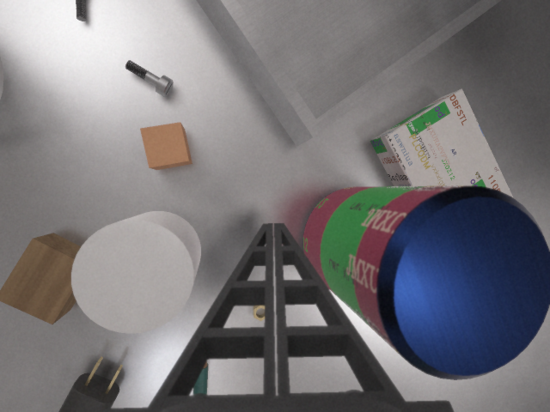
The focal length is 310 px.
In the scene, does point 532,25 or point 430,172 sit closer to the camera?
point 430,172

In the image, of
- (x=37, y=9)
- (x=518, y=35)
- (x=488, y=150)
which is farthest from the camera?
(x=518, y=35)

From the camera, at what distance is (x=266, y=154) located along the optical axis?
207 mm

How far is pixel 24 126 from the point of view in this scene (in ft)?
0.597

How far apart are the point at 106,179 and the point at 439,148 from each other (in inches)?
8.41

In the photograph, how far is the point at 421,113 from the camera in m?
0.202

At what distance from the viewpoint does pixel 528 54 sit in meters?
0.237

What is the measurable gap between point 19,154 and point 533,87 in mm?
359

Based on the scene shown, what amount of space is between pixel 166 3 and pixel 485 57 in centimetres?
22.8

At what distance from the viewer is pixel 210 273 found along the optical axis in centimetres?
20.5

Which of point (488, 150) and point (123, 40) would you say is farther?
point (488, 150)

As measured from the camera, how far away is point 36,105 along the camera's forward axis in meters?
0.182

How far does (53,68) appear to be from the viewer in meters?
0.183

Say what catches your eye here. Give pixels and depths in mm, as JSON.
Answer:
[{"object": "nut", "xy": [256, 315], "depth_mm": 207}, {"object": "cube", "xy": [166, 146], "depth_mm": 175}, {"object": "box", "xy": [440, 148], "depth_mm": 205}, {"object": "can", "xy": [436, 271], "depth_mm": 110}, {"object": "bolt", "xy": [151, 78], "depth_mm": 184}, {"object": "cylinder", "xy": [137, 271], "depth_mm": 143}]

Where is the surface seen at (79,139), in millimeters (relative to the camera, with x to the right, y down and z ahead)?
(-118, -40, 187)

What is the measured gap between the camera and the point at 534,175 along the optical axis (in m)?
0.244

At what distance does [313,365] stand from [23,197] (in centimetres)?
21.5

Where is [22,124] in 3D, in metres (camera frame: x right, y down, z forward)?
(-0.147, -0.047, 0.182)
